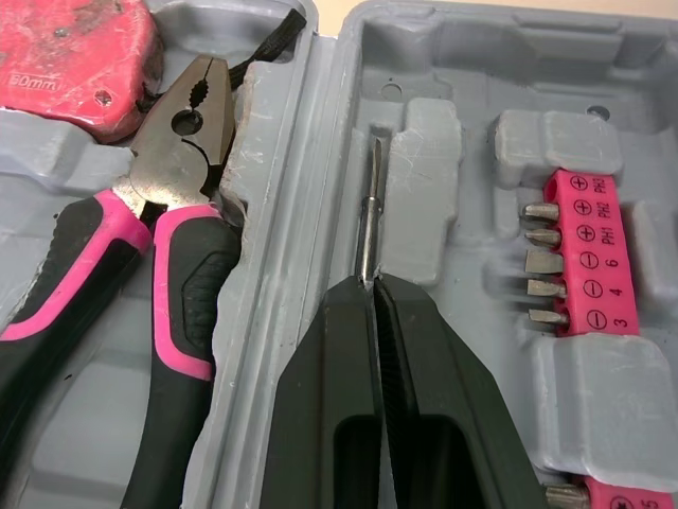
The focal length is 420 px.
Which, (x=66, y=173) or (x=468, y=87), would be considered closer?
(x=66, y=173)

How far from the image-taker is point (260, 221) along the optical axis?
110 millimetres

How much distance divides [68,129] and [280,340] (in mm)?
95

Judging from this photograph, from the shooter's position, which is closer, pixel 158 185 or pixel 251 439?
pixel 251 439

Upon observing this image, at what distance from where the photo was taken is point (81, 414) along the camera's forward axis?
9.8cm

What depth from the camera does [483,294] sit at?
0.357 feet

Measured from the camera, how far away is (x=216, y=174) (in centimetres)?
12.1

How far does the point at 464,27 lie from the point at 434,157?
0.05 metres

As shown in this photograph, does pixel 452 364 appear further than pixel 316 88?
No

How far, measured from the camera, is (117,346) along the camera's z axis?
10.4 centimetres

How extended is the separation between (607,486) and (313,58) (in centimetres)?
13.8

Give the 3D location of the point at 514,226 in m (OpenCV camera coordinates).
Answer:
(0.048, -0.009, 0.114)

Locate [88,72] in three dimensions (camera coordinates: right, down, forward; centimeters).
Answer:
(-8.0, -5.9, 12.8)

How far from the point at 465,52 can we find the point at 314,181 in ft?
0.25

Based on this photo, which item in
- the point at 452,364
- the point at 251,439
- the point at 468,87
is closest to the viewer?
the point at 452,364

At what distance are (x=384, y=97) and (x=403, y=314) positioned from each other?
85 mm

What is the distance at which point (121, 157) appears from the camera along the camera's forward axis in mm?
123

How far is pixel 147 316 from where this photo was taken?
0.11 meters

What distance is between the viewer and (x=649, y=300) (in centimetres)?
10.4

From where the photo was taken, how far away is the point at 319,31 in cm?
16.4

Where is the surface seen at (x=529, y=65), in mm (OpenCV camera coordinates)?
(65, -67, 140)

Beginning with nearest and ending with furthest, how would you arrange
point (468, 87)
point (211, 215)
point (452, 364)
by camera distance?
1. point (452, 364)
2. point (211, 215)
3. point (468, 87)

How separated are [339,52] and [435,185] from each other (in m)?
0.06
